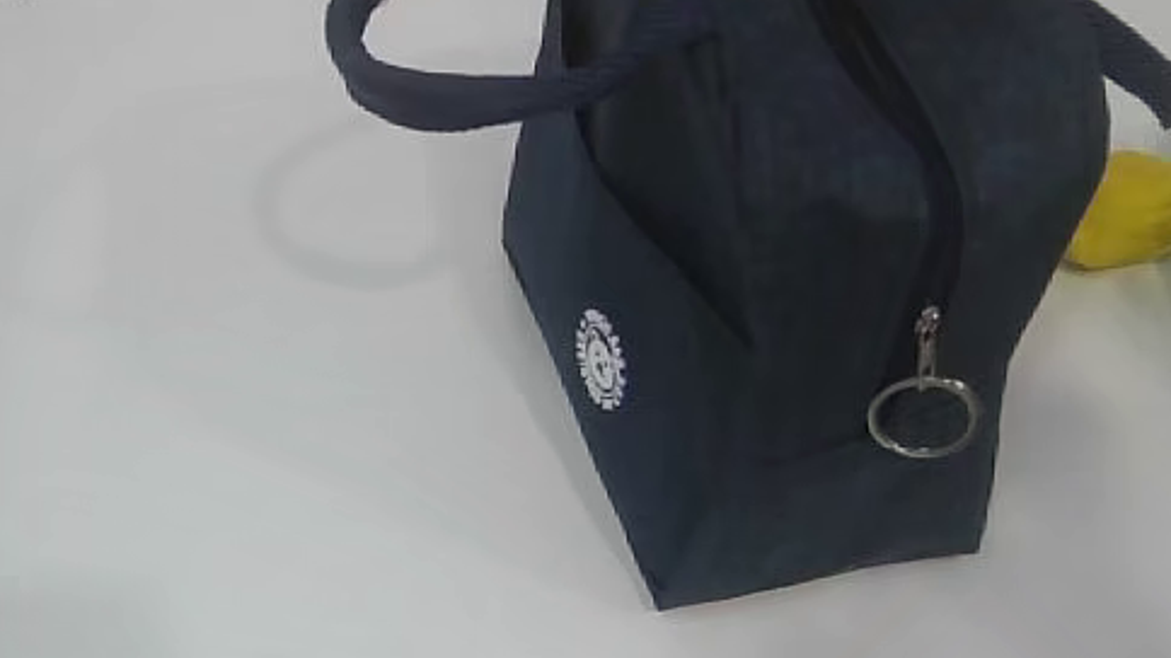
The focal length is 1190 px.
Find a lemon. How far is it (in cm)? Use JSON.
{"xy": [1138, 221], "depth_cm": 49.8}
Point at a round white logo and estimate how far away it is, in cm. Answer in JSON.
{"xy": [601, 356], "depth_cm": 39.0}
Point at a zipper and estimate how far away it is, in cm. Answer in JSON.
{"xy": [852, 39], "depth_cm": 31.8}
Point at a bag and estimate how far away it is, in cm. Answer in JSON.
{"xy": [799, 197], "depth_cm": 28.6}
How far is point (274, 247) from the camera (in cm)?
53.0
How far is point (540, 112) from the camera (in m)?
0.308
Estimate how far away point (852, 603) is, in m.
0.410
